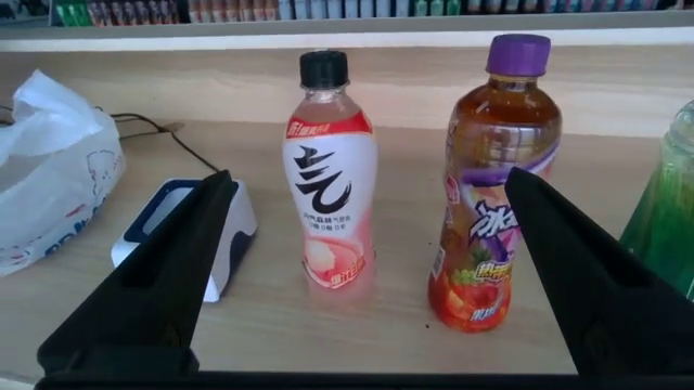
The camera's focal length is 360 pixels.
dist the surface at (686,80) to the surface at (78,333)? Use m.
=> 0.671 m
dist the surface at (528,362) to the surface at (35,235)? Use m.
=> 0.484 m
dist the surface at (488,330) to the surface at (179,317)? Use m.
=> 0.260 m
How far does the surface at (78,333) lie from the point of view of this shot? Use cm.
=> 6.4 cm
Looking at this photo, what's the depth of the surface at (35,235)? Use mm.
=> 372 mm
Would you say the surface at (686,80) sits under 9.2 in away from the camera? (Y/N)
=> N
